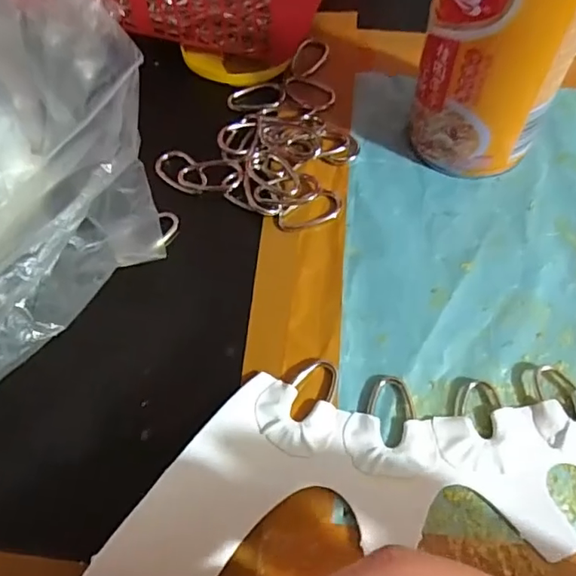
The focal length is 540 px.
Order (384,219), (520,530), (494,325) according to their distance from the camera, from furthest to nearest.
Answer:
(384,219), (494,325), (520,530)

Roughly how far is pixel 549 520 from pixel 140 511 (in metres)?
0.149

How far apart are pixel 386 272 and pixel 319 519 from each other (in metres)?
0.112

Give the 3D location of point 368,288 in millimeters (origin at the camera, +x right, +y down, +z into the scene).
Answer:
(37, 0, 247)

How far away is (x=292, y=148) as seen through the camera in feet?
0.947

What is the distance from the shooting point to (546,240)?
0.837ft

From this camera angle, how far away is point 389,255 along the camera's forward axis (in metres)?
0.256

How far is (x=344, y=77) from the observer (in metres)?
0.320

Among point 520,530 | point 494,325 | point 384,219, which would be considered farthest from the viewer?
point 384,219

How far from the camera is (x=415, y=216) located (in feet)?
0.874

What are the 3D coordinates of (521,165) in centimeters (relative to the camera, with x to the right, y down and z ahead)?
(12.1, -6.3, 27.8)

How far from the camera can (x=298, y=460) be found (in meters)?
0.210

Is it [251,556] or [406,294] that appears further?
[406,294]

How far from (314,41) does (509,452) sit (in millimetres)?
260

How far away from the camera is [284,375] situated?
0.232 meters

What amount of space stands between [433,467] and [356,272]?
0.302 ft

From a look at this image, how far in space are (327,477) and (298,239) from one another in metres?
0.114

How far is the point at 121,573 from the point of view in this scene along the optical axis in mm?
188

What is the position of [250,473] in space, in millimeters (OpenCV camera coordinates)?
(-14, 72, 208)

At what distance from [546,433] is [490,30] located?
15.8 cm

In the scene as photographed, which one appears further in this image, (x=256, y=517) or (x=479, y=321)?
(x=479, y=321)

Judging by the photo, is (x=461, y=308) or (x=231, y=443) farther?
(x=461, y=308)

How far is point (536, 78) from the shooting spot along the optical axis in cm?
22.4
